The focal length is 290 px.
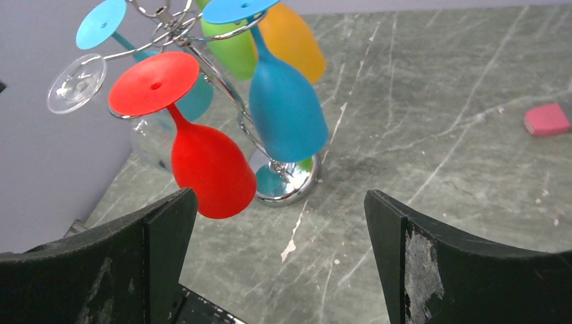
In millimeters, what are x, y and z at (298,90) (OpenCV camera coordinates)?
(7, -69, 290)

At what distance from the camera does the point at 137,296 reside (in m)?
0.092

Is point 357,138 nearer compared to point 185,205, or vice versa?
point 185,205

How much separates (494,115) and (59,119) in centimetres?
83.7

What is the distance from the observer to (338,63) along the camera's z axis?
0.648m

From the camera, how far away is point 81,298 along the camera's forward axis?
0.068 m

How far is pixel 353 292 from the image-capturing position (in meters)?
0.414

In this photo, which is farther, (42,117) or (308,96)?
(42,117)

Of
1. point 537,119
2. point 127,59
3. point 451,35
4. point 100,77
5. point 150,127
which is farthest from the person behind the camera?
point 127,59

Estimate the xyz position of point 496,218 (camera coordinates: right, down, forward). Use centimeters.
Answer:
(28.3, 7.9, 39.9)

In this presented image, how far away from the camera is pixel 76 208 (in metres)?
0.682

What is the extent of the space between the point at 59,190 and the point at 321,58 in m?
0.645

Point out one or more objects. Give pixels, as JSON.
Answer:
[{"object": "red glass", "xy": [209, 169]}]

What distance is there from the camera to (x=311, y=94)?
306 millimetres

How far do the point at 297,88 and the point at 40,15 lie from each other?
59.8cm

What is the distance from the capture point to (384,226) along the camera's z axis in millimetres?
118

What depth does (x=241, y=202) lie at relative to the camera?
33.4cm

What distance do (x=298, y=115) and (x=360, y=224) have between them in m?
0.241
